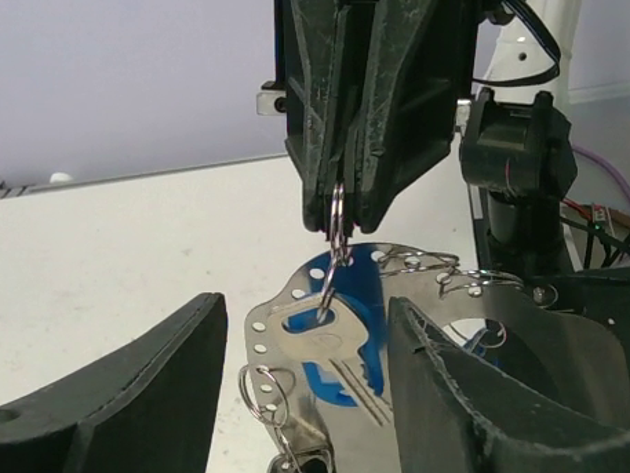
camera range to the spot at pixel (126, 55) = 32.7 in.
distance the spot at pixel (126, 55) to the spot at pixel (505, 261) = 23.3 in.
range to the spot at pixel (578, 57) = 29.1 in.
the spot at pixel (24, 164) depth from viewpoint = 38.3 in.
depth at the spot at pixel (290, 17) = 7.6 in.
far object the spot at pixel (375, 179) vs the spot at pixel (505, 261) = The spot at pixel (505, 261).
